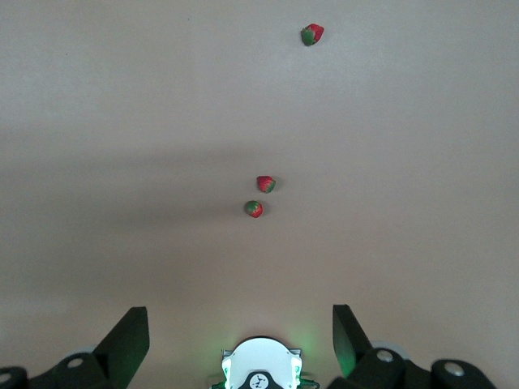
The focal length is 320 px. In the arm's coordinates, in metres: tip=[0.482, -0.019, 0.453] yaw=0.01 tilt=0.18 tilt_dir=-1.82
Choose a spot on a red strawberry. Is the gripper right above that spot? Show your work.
Red strawberry: at (265, 181)
Where the gripper would land: (264, 157)
Error right in the image: about 0.003 m
Error up in the image: about -0.043 m
Image right, in the arm's axes = (cos(yaw), sin(yaw)) = (cos(0.01), sin(0.01)) = (1.000, 0.010)
Image up, in the arm's axes = (-sin(yaw), cos(yaw)) = (-0.010, 1.000)
Move = error right * image right + error up * image up = 0.003 * (1.000, 0.010) + (-0.043) * (-0.010, 1.000) = (0.003, -0.043) m
Target = tip + move = (0.482, -0.019) + (0.003, -0.043) = (0.485, -0.062) m
Distance to move = sqrt(0.003^2 + (-0.043)^2) = 0.043 m
Lined up (within 0.02 m)? 0.043 >= 0.02, so no
